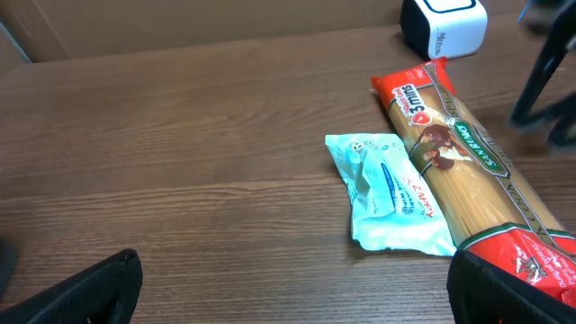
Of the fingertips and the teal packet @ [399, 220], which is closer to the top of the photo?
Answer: The teal packet @ [399, 220] is closer to the top edge than the fingertips.
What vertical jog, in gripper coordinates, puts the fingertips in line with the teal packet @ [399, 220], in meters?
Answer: The gripper should go 0.072 meters down.
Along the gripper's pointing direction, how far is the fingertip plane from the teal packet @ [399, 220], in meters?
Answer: 0.118 meters along the approach axis.
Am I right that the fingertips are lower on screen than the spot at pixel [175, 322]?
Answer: No.
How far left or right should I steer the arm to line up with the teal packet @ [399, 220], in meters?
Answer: Approximately 0.088 meters to the right.
